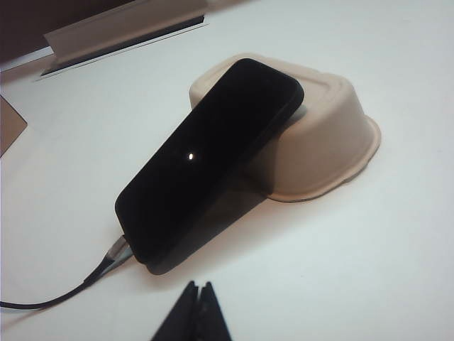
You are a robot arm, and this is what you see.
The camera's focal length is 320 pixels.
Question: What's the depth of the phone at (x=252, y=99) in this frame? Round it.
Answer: ~23 cm

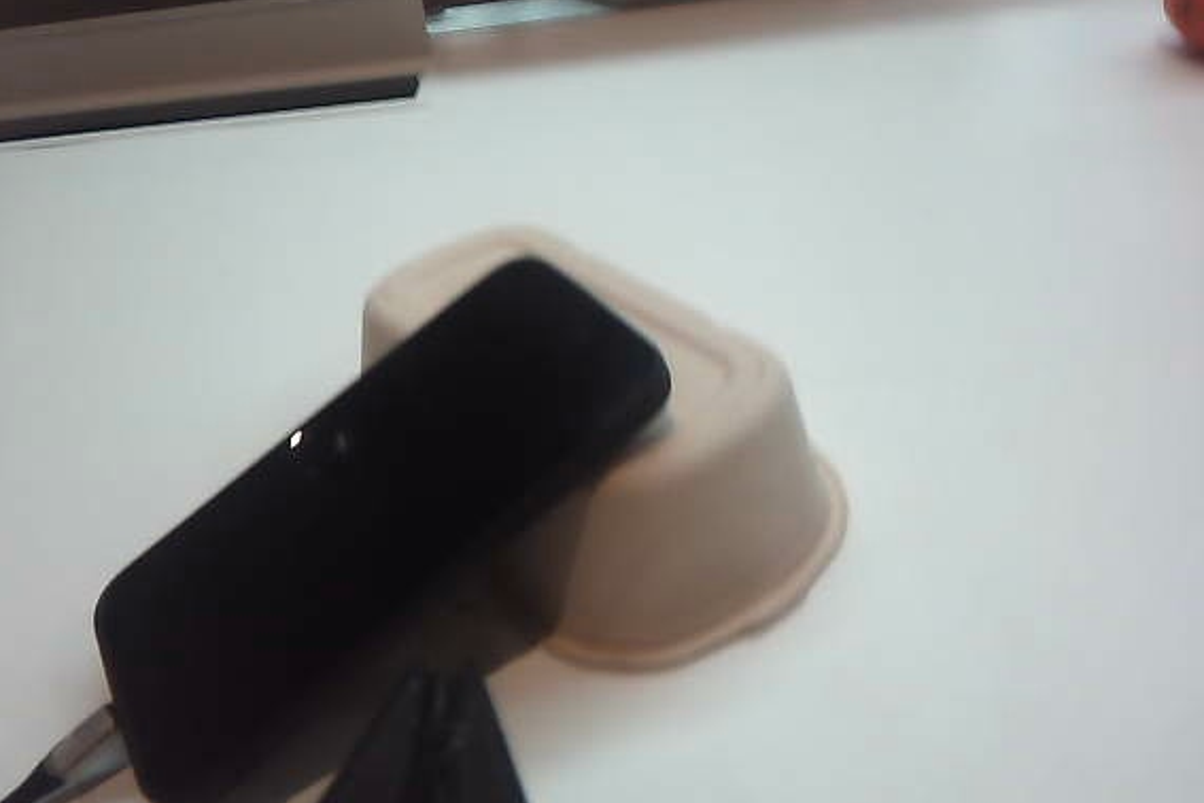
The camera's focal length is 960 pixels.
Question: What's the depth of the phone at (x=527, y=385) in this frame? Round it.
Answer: ~27 cm

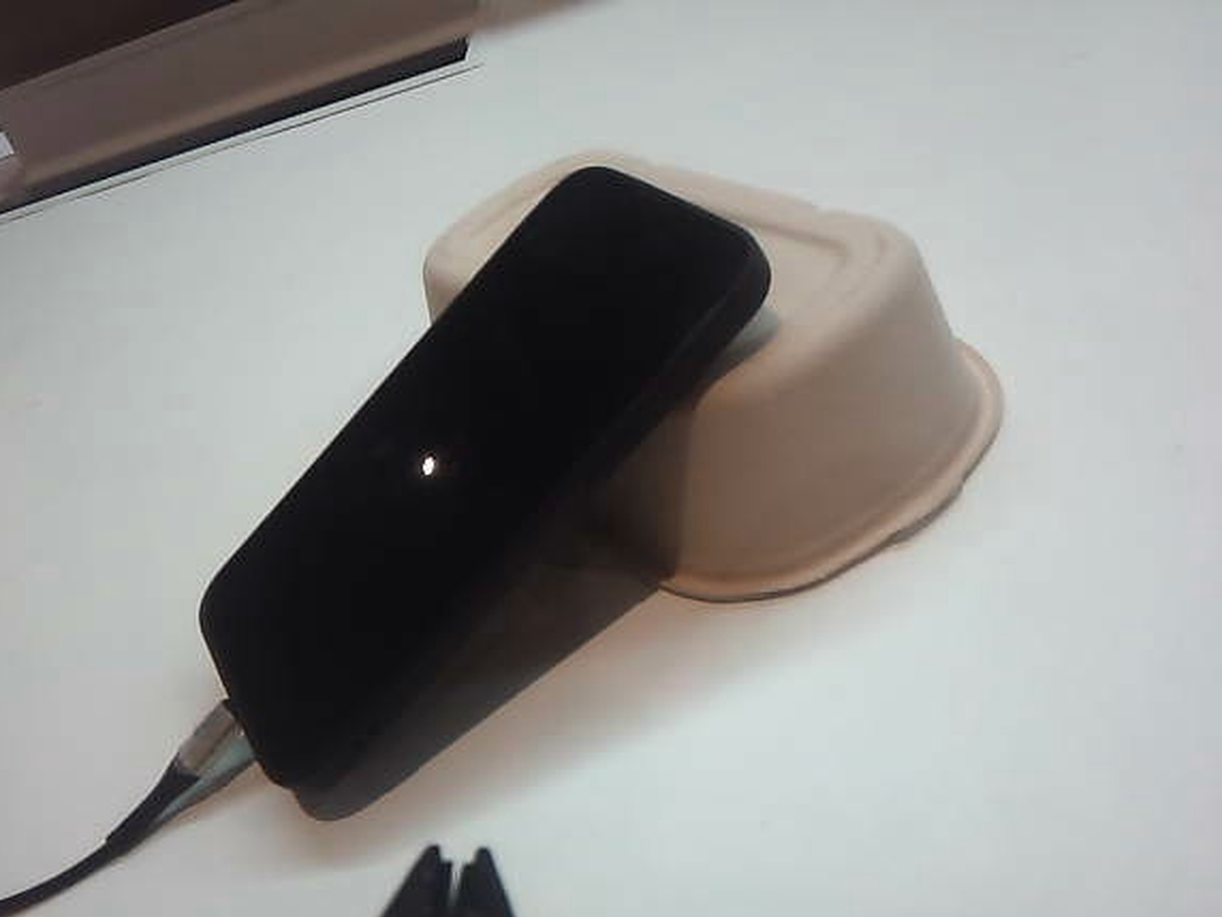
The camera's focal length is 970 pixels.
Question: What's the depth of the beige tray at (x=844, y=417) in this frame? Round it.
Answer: ~23 cm

